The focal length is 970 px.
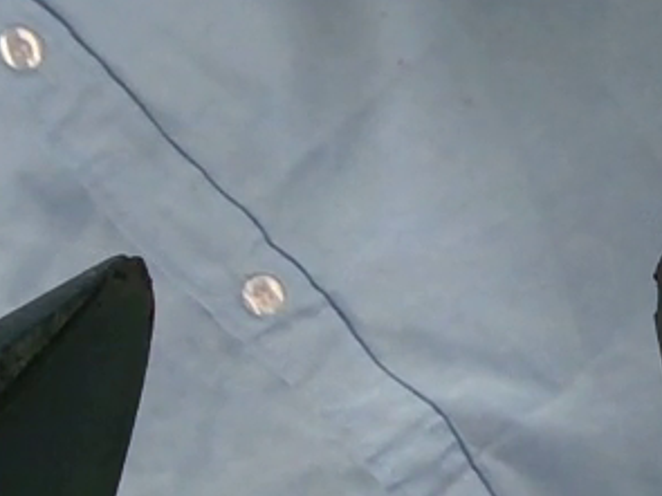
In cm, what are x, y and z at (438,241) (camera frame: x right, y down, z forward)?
(2.7, -0.2, 24.0)

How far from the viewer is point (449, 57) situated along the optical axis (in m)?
0.219

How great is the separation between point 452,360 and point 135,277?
0.121m

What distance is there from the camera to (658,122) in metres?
0.208

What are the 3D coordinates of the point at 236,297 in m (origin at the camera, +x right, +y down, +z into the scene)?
(-0.025, 0.013, 0.267)

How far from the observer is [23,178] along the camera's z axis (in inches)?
10.82

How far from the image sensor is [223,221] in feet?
0.849

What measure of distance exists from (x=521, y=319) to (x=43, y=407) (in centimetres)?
15.1

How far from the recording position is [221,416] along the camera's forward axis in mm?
287

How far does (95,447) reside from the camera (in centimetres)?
12.9

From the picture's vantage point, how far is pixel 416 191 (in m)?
0.236

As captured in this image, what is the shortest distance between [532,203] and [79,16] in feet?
0.405

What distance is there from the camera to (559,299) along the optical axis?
9.22 inches

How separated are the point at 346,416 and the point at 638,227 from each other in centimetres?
9.7

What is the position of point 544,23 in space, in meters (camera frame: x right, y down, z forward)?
(0.047, -0.050, 0.208)

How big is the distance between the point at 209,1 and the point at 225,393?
0.112m

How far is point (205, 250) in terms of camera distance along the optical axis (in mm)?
264

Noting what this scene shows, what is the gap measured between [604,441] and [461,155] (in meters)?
0.081
